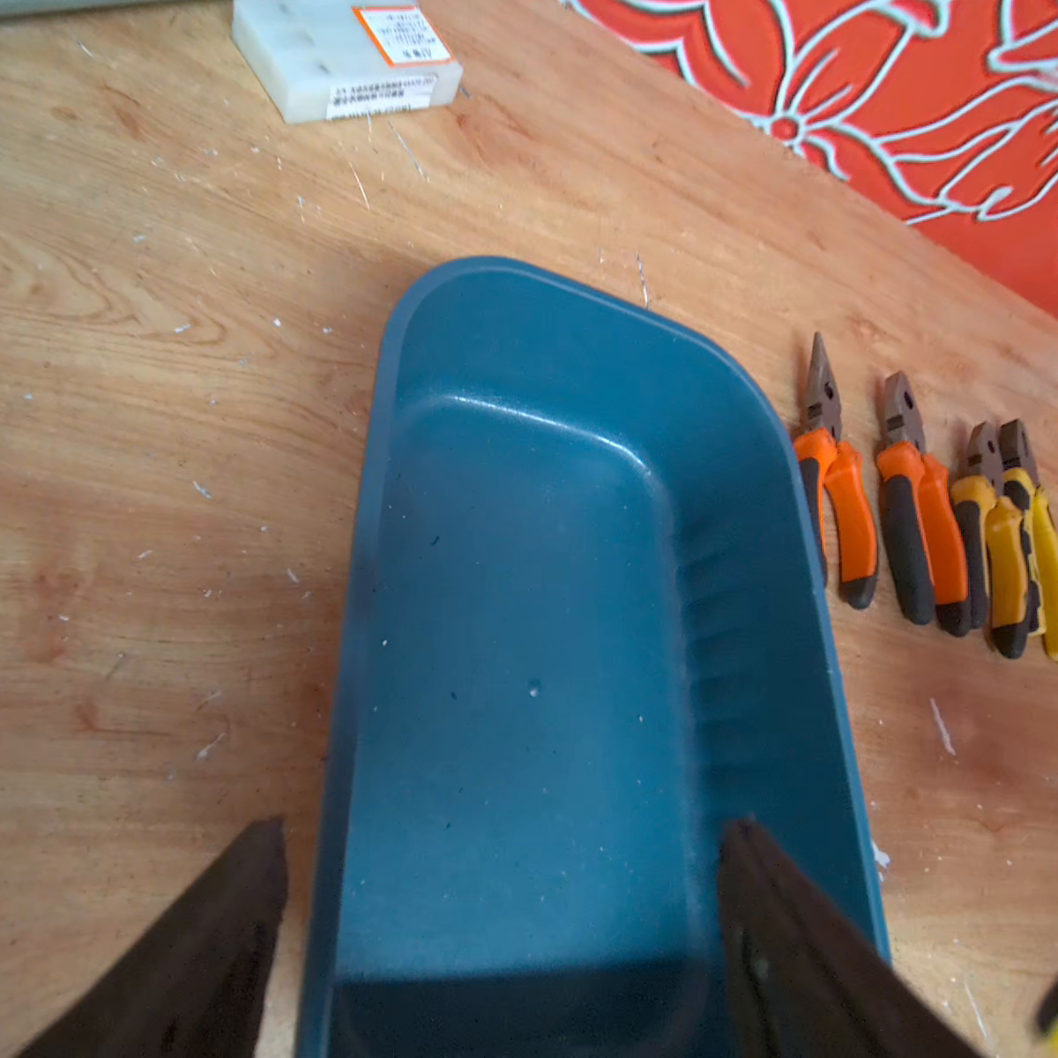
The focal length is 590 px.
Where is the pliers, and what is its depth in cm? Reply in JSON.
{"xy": [829, 460], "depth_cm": 32.4}
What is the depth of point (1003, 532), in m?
0.385
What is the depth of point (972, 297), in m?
0.540
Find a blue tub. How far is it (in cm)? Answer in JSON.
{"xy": [587, 674], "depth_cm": 22.9}
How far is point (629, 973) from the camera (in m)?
0.198
